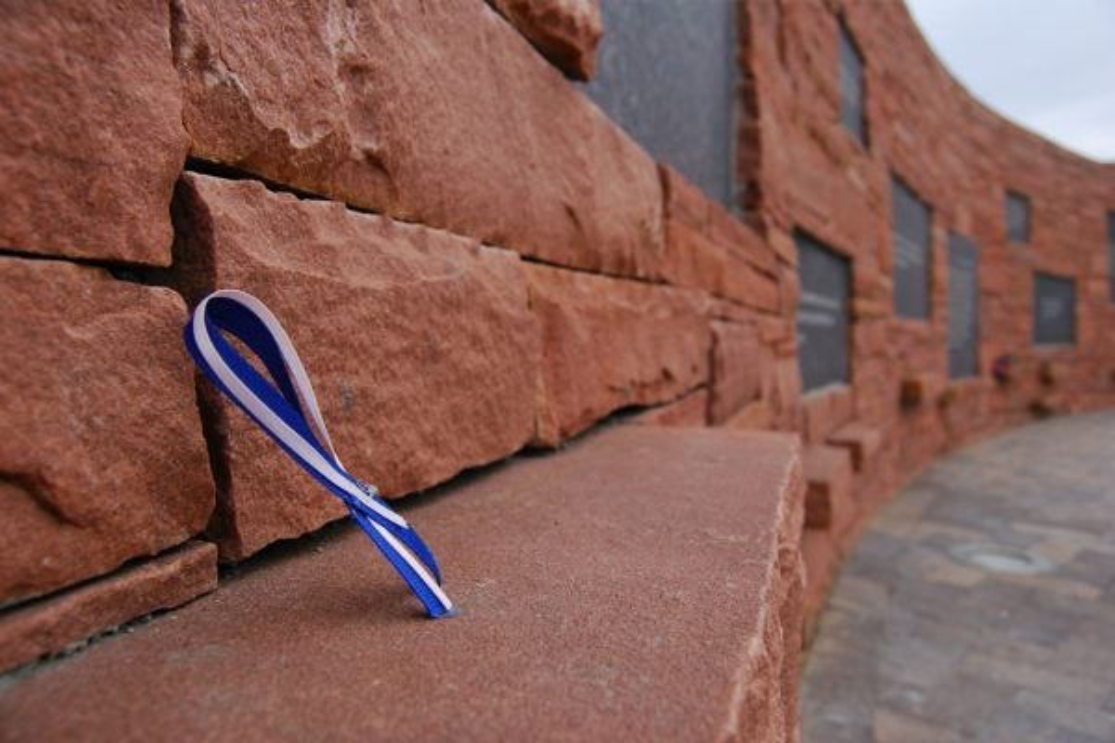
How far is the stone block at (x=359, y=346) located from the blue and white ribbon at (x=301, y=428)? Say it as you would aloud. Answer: seven centimetres
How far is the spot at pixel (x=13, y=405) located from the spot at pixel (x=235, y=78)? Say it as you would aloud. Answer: thirteen centimetres
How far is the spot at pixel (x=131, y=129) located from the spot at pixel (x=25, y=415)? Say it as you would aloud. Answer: nine centimetres
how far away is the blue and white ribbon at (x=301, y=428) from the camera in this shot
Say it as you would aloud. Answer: twenty-six centimetres
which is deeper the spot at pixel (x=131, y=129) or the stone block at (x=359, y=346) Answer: the stone block at (x=359, y=346)
